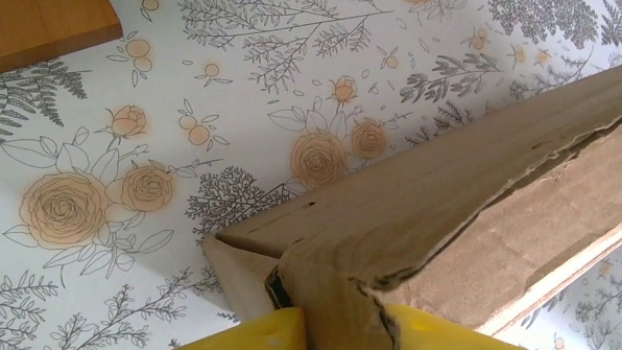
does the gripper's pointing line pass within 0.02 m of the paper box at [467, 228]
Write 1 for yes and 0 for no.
0
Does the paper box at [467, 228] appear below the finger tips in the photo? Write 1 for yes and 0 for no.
0.
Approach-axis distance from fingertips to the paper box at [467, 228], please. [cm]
Close to 1.9 cm.
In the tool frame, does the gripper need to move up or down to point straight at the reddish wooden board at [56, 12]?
Shift up.
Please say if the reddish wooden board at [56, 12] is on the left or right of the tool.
Easy: left.
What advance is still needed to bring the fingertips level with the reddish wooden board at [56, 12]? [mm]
155 mm.
